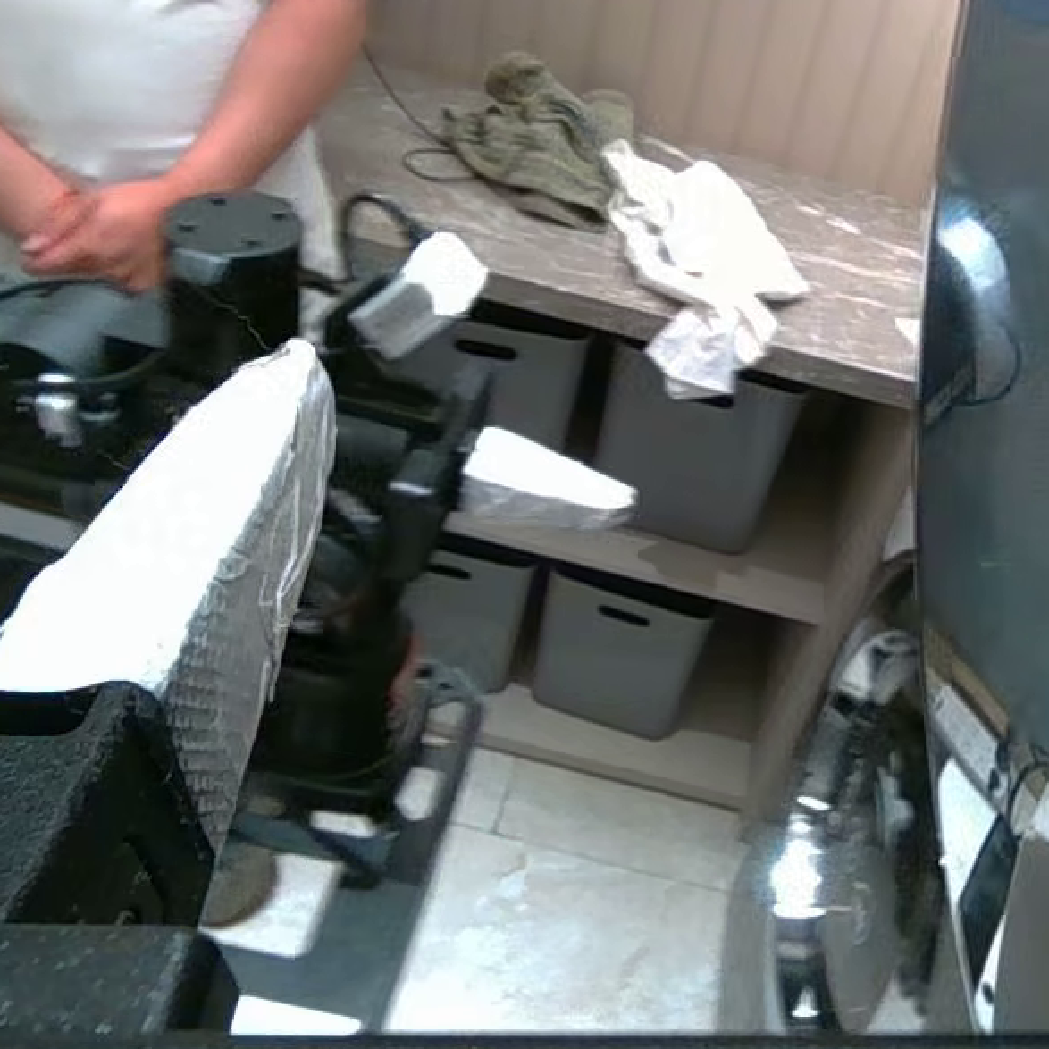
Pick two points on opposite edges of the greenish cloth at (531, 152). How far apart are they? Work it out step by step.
True span ≈ 15.5 cm
Endpoints: (511, 199), (561, 84)
Span in pixels = √((561 - 511)² + (199 - 84)²) = 125 px
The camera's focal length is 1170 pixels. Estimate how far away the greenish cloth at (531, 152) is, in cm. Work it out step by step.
Depth = focal length · true span / span in pixels = 1170 · 15.5 / 125 = 145.1 cm
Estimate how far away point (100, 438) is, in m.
0.50
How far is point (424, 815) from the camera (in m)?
0.60
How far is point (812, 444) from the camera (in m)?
1.53
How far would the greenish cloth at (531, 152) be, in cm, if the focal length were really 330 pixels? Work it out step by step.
Depth = focal length · true span / span in pixels = 330 · 15.5 / 125 = 40.9 cm
